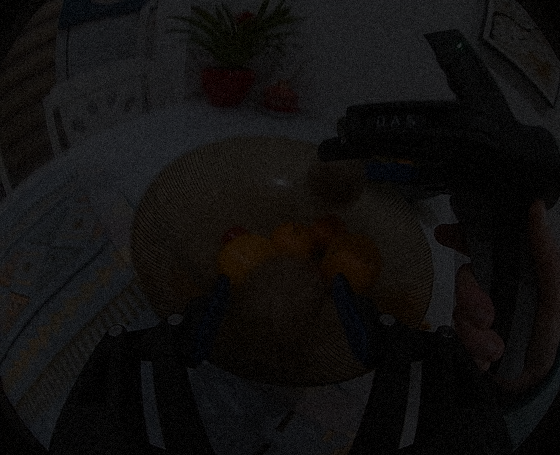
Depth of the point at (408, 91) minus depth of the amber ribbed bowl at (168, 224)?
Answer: 198 millimetres
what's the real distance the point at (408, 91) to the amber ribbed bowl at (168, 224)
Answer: 554 millimetres
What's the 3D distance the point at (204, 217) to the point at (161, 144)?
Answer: 238 millimetres
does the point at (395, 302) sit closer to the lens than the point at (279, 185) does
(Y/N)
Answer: Y
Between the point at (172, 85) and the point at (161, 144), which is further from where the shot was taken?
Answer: the point at (172, 85)
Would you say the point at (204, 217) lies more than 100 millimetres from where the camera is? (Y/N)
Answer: Y
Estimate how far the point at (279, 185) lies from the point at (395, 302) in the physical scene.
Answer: 192 millimetres
